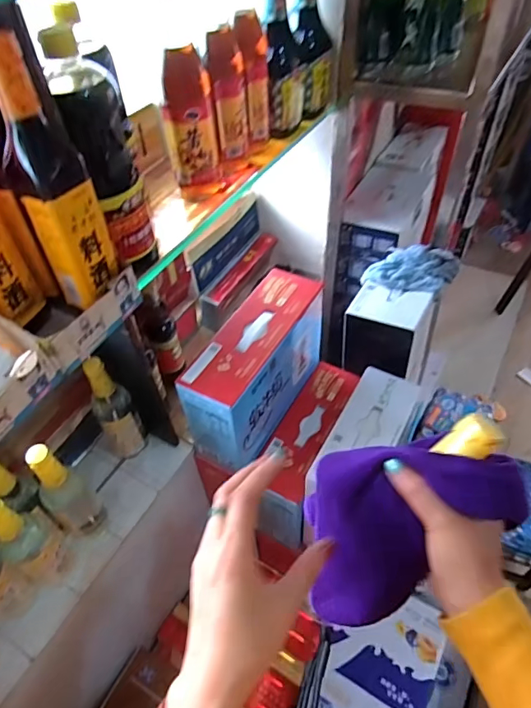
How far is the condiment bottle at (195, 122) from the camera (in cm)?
62.1
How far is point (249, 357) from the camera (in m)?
0.787
